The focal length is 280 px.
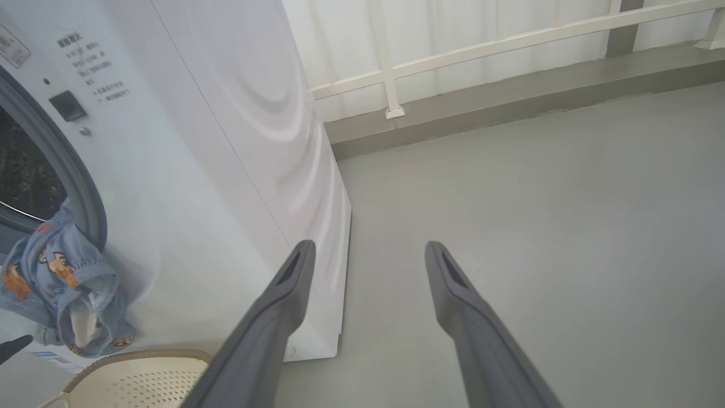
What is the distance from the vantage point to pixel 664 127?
745 millimetres

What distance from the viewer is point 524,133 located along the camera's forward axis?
0.917 meters

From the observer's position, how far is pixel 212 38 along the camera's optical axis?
0.277m

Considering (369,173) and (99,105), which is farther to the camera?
(369,173)

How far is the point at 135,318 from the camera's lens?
1.278 feet

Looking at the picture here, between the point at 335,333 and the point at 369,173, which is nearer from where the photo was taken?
the point at 335,333

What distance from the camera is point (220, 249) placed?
301 millimetres

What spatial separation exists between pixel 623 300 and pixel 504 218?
27.0 centimetres

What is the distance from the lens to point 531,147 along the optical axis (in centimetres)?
84.4

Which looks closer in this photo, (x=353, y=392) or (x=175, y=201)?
(x=175, y=201)

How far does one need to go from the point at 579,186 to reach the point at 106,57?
0.857 meters

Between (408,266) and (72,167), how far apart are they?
1.775ft

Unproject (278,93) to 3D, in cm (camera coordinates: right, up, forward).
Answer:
(-12.6, 20.3, 42.5)

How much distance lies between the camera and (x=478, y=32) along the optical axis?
100.2cm

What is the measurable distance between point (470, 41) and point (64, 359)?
57.52 inches

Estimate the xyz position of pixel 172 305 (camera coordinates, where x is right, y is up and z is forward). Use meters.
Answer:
(-0.252, -0.107, 0.369)

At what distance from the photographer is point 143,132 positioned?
218 mm

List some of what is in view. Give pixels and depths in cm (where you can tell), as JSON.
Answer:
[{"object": "washing machine", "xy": [187, 169], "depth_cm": 23.9}, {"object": "grey seal", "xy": [85, 186], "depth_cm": 27.4}, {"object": "drum", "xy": [22, 169]}]
